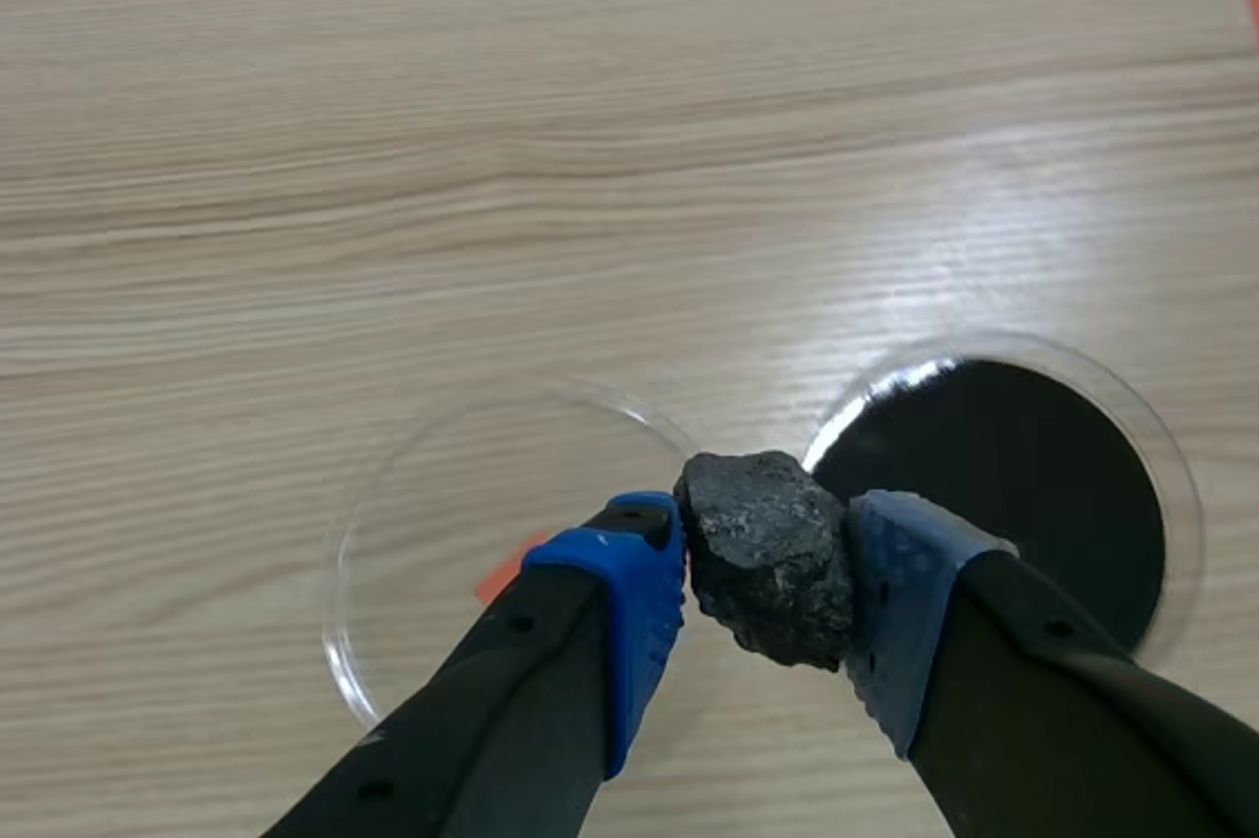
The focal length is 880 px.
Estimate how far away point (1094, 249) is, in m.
0.218
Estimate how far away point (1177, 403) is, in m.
0.209
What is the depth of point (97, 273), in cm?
21.7
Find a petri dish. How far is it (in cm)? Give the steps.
Location: (1005, 425)
Opposite edges: (864, 374), (1201, 554)
Apparent size = sqrt((1201 - 864)^2 + (554 - 374)^2) = 382 px
True size ≈ 8.8 cm
Distance from the camera = focal length * true size / apparent size = 880 * 8.8 / 382 = 20.3 cm
